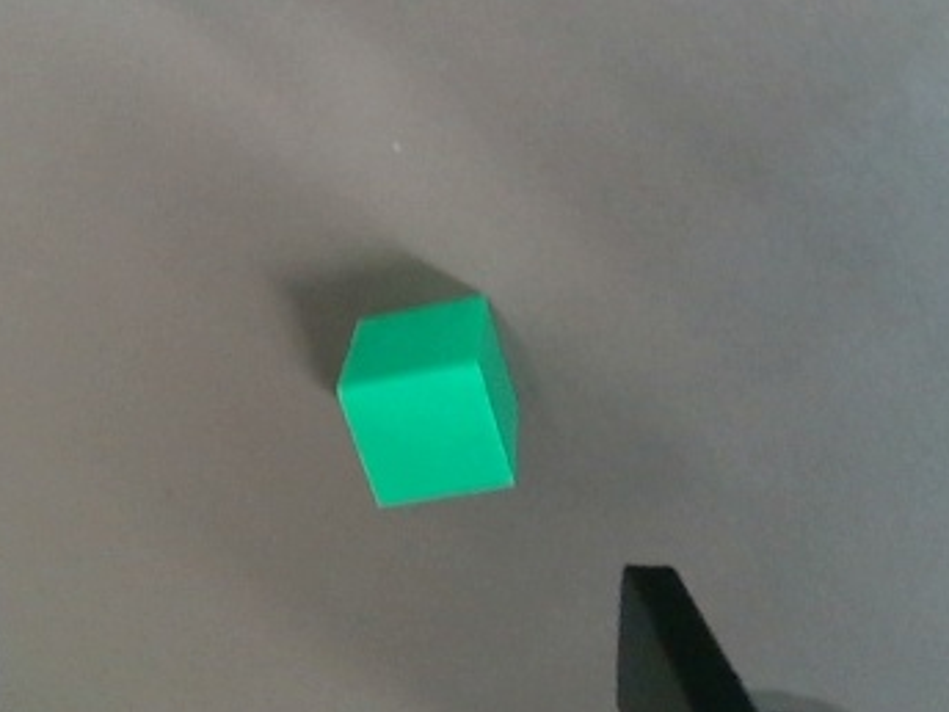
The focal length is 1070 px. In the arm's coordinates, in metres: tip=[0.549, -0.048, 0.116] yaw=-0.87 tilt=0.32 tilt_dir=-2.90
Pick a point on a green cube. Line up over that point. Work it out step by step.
Green cube: pixel (426, 401)
Going straight down, the gripper lands at: (383, 354)
Error right in the picture: about 0.011 m
Error up in the picture: about -0.008 m
Picture right, in the arm's axes = (cos(yaw), sin(yaw)) = (cos(-0.87), sin(-0.87)) = (0.645, -0.764)
Picture up, in the arm's axes = (-sin(yaw), cos(yaw)) = (0.764, 0.645)
Move = error right * picture right + error up * picture up = 0.011 * (0.645, -0.764) + (-0.008) * (0.764, 0.645) = (0.001, -0.014) m
Goal = tip + move = (0.549, -0.048) + (0.001, -0.014) = (0.550, -0.062) m
Distance to move = sqrt(0.001^2 + (-0.014)^2) = 0.014 m
Lined up already (within 0.02 m)? 0.014 < 0.02, so yes
